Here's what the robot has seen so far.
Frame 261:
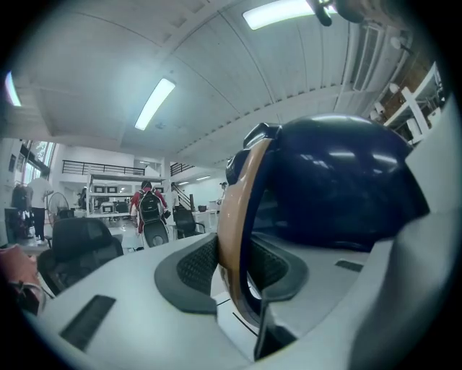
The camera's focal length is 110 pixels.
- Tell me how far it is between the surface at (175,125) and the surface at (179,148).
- roughly 1.3 m
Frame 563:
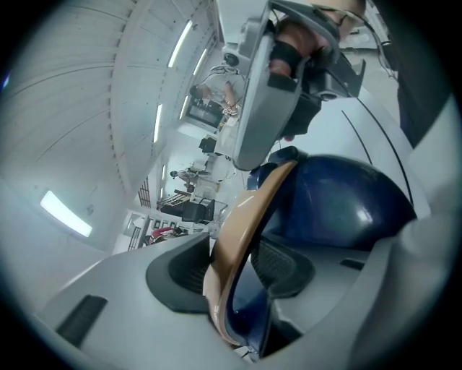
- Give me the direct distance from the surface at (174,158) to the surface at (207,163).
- roughly 1.8 m
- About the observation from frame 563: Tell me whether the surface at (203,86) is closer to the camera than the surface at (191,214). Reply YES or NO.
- YES
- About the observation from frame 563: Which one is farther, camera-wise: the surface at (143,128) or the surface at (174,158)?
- the surface at (174,158)
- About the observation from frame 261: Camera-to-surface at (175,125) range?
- roughly 2.1 m
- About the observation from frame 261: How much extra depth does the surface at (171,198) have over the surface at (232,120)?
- roughly 0.7 m
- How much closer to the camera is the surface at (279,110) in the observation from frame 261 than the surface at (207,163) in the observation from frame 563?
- 3.6 m
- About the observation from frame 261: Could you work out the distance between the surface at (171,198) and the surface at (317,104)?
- roughly 4.5 m
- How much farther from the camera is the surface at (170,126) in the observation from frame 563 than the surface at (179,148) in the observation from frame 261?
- 1.1 m
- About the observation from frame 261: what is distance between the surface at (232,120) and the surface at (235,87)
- roughly 0.9 m
